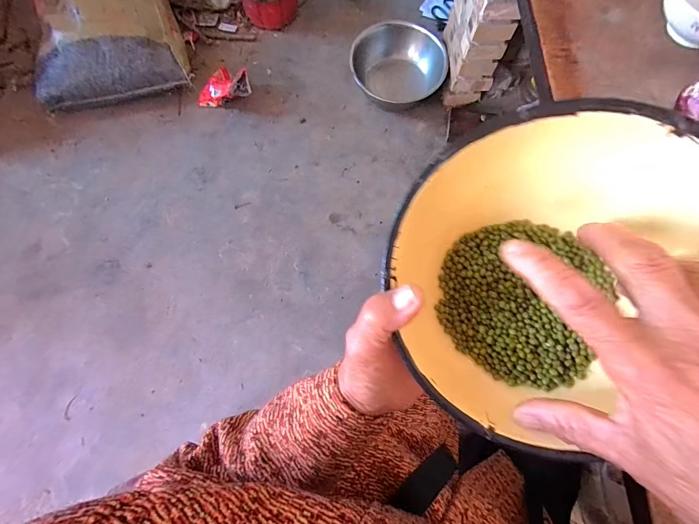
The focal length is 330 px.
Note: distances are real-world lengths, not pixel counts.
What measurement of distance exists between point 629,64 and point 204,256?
103.4cm

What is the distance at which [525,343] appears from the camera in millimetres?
215

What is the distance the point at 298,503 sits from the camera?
0.650 ft

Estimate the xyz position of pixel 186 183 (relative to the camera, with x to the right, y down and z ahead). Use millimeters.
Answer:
(-525, -252, 1081)

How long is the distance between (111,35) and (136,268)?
0.688 meters

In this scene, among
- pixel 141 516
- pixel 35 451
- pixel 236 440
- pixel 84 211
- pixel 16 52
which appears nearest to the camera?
pixel 141 516

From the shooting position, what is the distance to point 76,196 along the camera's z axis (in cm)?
108.7

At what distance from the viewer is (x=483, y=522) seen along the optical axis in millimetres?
379

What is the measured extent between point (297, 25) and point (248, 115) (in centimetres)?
40.9

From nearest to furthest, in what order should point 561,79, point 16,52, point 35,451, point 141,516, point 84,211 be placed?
point 141,516 → point 561,79 → point 35,451 → point 84,211 → point 16,52

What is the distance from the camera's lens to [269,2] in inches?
45.11

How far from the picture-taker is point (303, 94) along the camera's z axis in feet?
3.888

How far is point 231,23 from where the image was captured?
126.9cm

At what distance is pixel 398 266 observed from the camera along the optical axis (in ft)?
0.659

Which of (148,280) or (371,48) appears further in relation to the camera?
(371,48)

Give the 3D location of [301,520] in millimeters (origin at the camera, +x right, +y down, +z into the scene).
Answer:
(-27, 145, 187)

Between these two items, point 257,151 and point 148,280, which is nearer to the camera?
point 148,280

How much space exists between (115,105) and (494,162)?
1.319 m

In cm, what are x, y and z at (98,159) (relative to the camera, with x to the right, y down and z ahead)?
(-82.5, -33.8, 110.7)

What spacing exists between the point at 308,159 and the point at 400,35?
502 mm

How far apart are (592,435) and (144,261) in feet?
3.786

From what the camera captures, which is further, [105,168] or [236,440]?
[105,168]

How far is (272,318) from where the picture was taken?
38.34 inches
